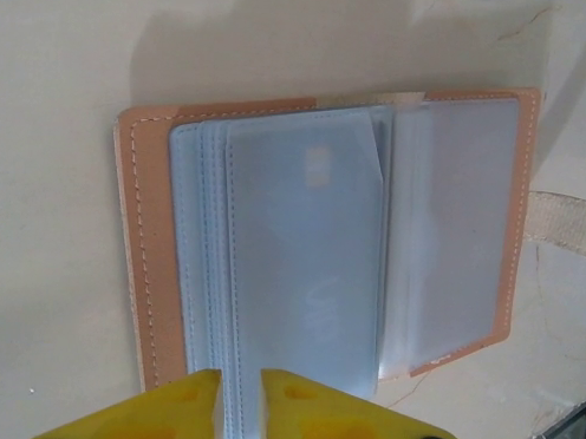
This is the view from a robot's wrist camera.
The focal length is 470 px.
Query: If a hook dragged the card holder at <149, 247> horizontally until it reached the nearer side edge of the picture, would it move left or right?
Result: left
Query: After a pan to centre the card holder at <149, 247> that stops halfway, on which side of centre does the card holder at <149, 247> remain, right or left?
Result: left
